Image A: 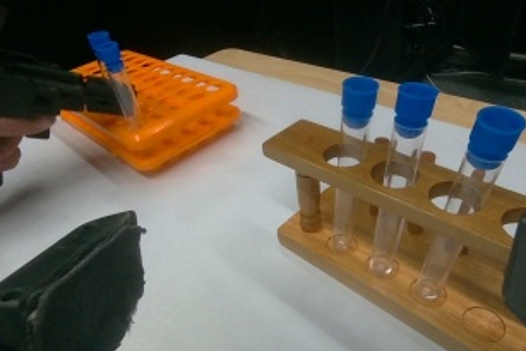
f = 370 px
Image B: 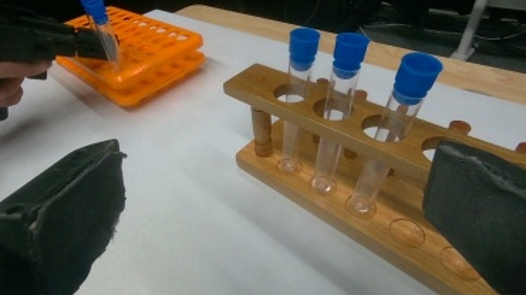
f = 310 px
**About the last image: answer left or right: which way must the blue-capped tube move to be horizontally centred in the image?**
left

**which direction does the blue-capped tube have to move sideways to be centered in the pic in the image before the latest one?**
left

